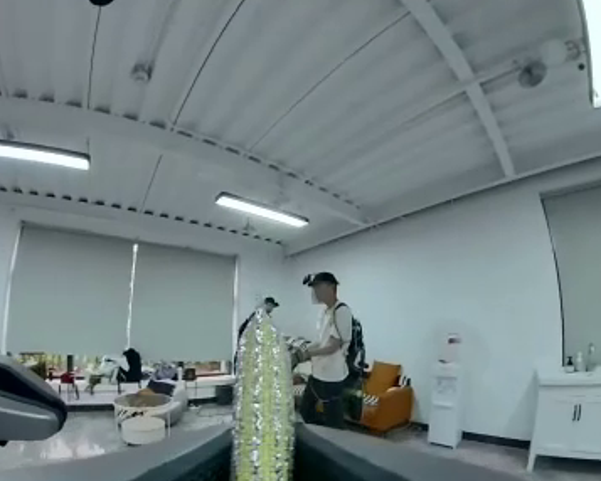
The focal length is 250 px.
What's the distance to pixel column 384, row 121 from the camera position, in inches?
83.1 inches
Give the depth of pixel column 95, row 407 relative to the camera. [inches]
90.4 inches
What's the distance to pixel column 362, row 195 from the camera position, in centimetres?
325.3 centimetres
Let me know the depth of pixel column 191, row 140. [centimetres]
217.4 centimetres
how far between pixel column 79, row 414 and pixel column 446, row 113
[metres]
5.103 metres
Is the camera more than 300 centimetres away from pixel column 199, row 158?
nope
